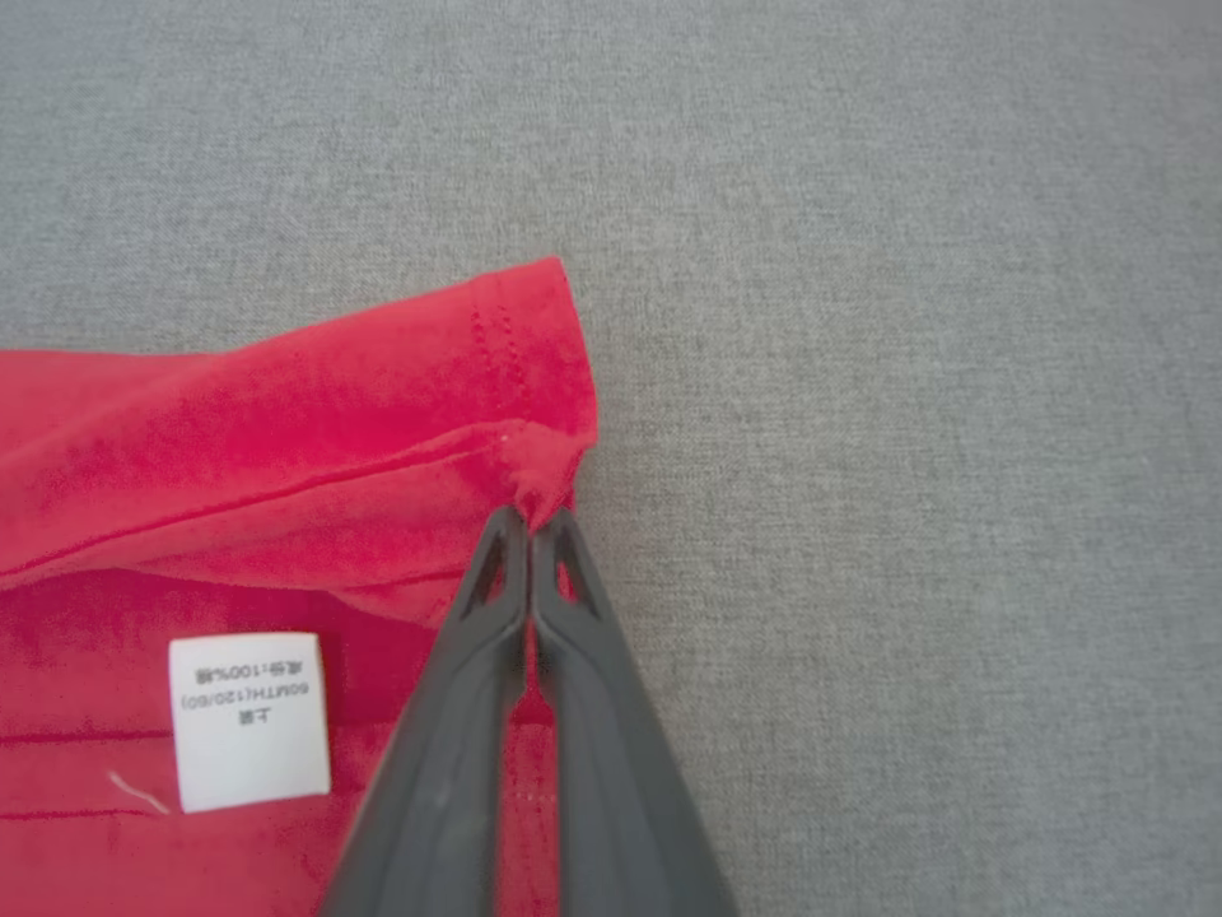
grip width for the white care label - 2.7 cm
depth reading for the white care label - 11.2 cm
